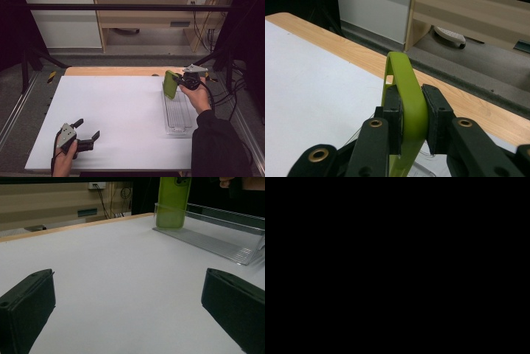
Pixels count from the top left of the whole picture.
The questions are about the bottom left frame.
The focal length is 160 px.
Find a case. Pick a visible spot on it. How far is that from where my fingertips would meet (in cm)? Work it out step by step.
Where the fingertips would meet: at (124, 276), depth ≈ 11.4 cm
Case: at (173, 201), depth ≈ 43.6 cm
Ahead = object depth − fingertip depth = 43.6 − 11.4 = 32.2 cm
Right of the fingertips ≈ 16.2 cm
Down from the fingertips ≈ -18.2 cm
Distance = √(ahead² + right² + down²) = √(32.2² + 16.2² + (-18.2)²) = 40.4 cm
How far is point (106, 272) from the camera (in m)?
0.28
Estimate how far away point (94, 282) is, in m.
0.25
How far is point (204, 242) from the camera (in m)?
0.40
